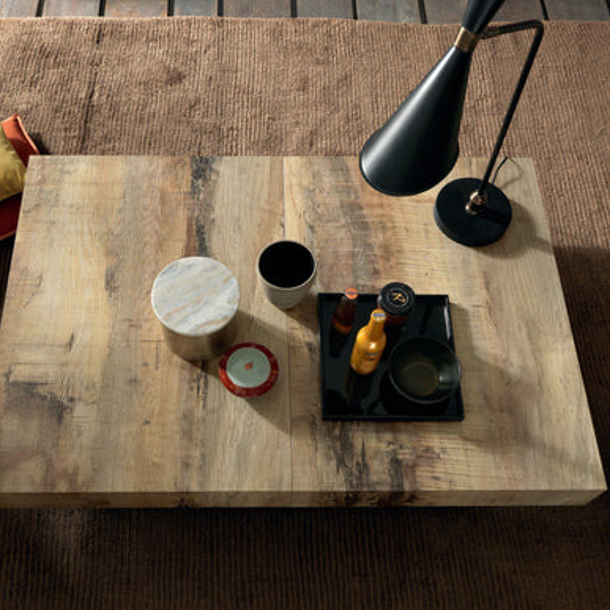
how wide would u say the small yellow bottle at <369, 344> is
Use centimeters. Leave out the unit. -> 5.2
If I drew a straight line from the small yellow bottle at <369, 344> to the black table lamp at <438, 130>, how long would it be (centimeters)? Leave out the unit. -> 39.9
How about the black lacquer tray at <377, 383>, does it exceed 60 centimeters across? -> no
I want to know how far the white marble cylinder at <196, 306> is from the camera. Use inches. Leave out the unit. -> 61.1
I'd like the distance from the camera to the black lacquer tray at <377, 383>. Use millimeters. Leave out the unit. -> 1639
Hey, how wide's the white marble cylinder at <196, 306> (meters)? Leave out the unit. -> 0.179
